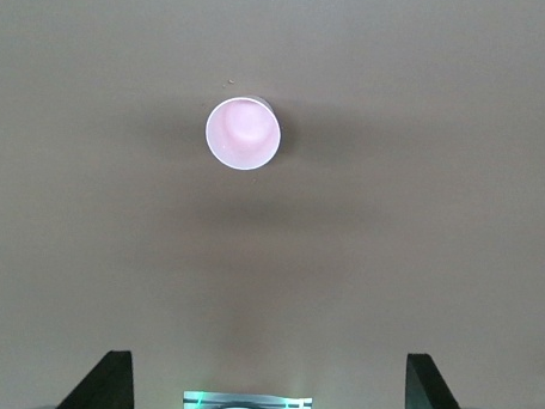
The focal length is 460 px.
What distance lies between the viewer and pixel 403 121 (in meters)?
0.55

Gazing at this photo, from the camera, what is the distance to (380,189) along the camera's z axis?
0.58m

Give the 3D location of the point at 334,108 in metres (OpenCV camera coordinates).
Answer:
(0.074, -0.115, 0.545)

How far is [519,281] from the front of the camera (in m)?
0.62

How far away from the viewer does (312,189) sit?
0.59 metres

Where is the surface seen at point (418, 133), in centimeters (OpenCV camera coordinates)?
(17.9, -8.7, 55.2)

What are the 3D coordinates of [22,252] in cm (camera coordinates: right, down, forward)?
(-33.2, 6.4, 63.7)

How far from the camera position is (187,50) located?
52.8 cm

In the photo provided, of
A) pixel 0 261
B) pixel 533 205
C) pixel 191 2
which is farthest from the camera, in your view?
pixel 0 261

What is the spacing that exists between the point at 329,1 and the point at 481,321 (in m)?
0.48

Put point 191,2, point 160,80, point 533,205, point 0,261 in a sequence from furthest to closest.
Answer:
point 0,261, point 533,205, point 160,80, point 191,2

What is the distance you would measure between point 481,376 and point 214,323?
0.41m

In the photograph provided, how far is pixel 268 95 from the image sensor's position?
0.54 m

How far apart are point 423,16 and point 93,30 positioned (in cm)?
37.0

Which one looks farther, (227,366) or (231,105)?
(227,366)

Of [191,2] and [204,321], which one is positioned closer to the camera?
[191,2]

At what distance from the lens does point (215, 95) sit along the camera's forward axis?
1.794 feet

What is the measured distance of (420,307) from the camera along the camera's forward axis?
64.7 cm

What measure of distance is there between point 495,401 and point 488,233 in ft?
0.97

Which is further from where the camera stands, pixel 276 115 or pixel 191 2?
pixel 276 115

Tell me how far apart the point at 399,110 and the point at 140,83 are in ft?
1.01

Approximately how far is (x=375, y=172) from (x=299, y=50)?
0.576 ft

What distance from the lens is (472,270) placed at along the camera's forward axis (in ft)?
2.04
